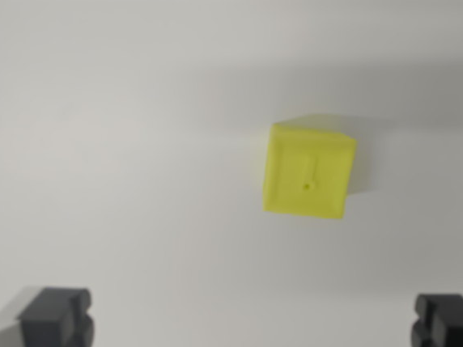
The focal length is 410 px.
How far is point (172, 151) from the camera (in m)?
0.32
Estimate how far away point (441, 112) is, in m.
0.31
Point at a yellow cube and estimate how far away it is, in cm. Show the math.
Location: (310, 160)
Edges: (266, 165), (348, 179)
Span in the image = √((348 - 266)² + (179 - 165)²) = 83 px
Physical span ≈ 5.5 cm
Depth = focal length × physical span / span in the image = 410 × 5.5 / 83 = 27.2 cm
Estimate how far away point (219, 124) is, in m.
0.31
